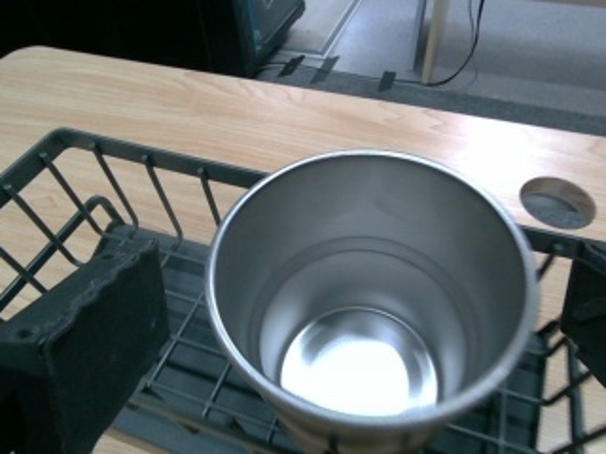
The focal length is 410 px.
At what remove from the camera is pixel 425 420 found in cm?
7.6

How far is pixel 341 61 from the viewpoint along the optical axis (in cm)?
164.1

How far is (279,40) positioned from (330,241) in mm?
1780

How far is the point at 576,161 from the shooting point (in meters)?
0.296

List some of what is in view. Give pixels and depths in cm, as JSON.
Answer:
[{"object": "steel cup", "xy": [368, 292], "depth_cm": 15.0}]

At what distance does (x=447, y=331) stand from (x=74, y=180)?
0.983ft

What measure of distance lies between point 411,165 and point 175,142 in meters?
0.266

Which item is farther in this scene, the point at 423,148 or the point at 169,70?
the point at 169,70

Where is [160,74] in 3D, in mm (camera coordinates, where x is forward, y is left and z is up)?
(414, 140, 151)

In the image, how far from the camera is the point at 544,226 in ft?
0.854

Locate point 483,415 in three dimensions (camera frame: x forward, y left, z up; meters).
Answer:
(0.172, -0.078, -0.081)

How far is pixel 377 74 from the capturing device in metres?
1.562

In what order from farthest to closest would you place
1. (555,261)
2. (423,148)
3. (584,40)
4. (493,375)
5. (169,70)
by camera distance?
(584,40) → (169,70) → (423,148) → (555,261) → (493,375)

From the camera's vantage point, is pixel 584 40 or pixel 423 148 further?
pixel 584 40

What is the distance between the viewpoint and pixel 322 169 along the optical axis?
12.7 centimetres

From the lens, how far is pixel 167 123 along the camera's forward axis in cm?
36.1

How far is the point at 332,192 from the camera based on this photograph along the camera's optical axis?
0.133m

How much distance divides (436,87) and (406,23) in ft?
1.678
